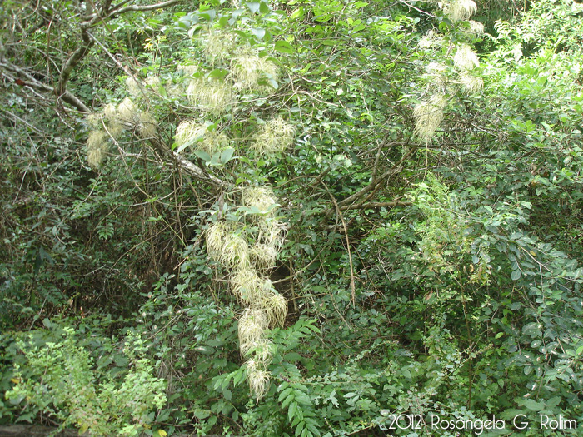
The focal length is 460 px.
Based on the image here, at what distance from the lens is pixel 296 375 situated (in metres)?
2.23

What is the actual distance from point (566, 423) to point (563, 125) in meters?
1.61

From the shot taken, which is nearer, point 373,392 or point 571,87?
point 373,392

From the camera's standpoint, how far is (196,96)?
2178 millimetres

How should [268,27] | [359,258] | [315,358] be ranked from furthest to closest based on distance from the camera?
[359,258] > [315,358] > [268,27]

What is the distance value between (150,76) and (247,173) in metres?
1.08

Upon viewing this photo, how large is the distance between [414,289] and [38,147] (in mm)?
2668

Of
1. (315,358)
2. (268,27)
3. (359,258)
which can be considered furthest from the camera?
(359,258)

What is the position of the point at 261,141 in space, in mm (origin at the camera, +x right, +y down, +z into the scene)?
(-146, -377, 2270)

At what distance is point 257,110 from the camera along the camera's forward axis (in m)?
2.88

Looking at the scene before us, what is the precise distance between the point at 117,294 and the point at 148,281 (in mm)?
298

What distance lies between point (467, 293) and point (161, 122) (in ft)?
7.24

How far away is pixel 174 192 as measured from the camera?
116 inches

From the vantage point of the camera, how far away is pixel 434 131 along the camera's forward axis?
106 inches

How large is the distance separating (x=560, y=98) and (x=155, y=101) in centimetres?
243

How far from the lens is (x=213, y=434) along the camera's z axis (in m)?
2.53

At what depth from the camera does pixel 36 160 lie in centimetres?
293

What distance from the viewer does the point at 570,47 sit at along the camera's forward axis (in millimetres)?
4246

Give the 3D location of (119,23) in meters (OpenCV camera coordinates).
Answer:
(-1.19, -1.35, 3.20)

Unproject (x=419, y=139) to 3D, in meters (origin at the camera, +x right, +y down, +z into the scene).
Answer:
(0.76, -0.47, 2.73)

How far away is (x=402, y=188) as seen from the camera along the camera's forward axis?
328 cm

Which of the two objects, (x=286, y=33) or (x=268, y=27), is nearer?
(x=268, y=27)
